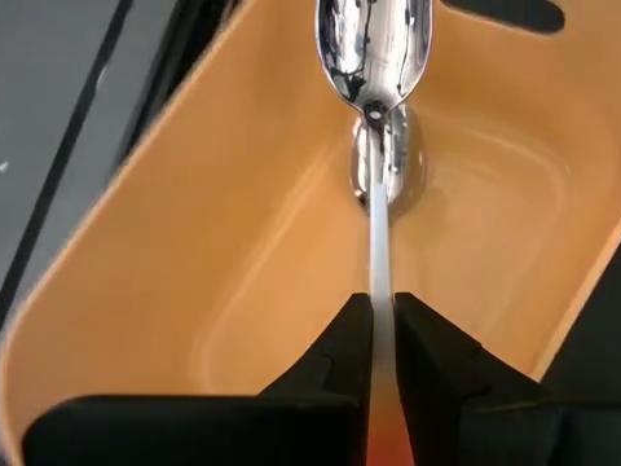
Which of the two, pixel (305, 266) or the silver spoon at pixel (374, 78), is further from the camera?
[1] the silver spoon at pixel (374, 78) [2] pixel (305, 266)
[2]
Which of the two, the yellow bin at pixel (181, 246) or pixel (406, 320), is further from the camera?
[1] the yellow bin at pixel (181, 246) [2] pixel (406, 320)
[1]
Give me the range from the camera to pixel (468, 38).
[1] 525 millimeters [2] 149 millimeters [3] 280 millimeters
[2]
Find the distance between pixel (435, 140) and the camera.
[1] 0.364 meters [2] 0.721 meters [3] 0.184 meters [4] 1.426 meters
[3]
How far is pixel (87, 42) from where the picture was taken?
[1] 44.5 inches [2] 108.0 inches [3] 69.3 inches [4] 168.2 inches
[3]
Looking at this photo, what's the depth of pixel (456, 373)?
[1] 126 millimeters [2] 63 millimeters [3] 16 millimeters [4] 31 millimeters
[2]
